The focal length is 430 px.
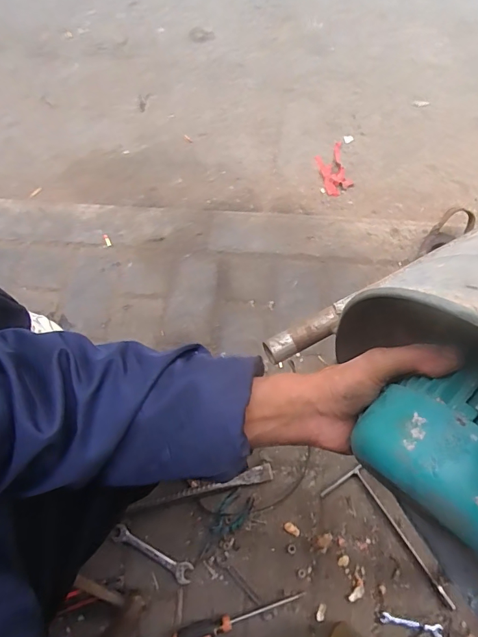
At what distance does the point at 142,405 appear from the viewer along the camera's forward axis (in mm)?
360

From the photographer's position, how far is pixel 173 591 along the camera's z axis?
84.4 centimetres

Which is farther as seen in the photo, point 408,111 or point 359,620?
point 408,111

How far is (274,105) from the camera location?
1.514 metres

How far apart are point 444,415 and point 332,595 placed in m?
0.731

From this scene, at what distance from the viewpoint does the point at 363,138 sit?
55.98 inches

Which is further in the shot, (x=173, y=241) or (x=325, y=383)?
(x=173, y=241)

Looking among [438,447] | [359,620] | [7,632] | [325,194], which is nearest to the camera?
[438,447]

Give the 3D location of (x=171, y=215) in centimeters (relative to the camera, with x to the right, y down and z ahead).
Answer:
(-18.4, -28.2, 116.8)

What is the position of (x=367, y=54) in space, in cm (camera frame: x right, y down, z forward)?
(47.5, -97.4, 156.0)

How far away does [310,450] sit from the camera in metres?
0.896

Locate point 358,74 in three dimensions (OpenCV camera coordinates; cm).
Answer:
(43.5, -89.0, 154.1)

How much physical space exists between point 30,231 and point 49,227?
0.051 metres

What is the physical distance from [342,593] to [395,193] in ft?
3.769

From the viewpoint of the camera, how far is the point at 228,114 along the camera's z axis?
1517 millimetres

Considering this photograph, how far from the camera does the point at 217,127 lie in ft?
4.918

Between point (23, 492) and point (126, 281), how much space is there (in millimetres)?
778

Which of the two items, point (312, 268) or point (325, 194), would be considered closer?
point (312, 268)

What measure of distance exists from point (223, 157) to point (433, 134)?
726 millimetres

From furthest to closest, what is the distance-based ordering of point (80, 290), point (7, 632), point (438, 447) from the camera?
point (80, 290) > point (7, 632) > point (438, 447)

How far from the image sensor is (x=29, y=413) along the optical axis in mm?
328

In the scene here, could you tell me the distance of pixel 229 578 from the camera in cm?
84.4

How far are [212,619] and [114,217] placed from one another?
97.2 cm
